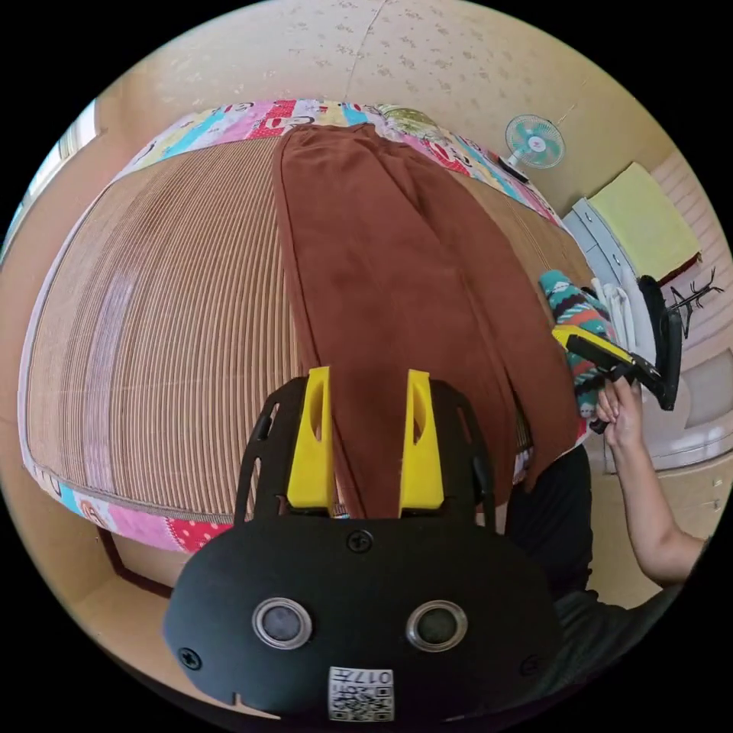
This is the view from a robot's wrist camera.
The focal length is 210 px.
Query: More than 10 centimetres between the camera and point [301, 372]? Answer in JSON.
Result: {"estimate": true}
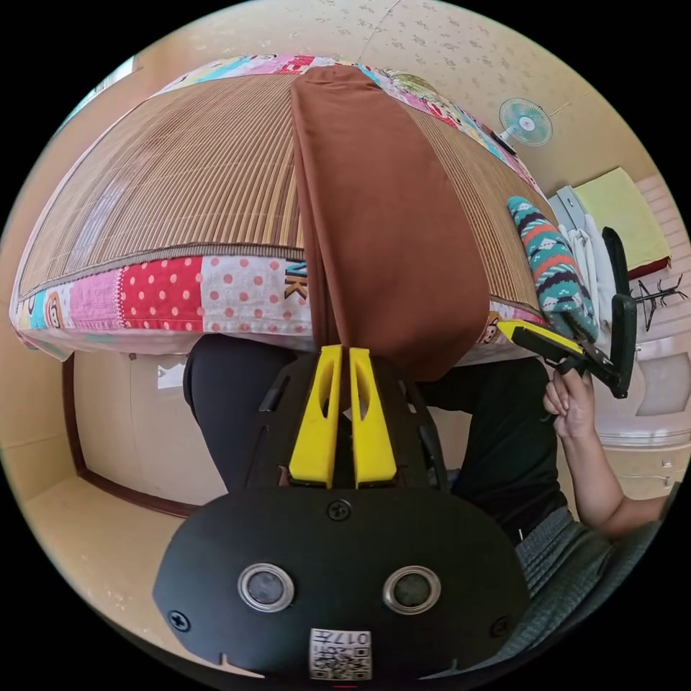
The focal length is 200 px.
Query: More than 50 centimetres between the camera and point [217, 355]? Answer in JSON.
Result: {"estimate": false}
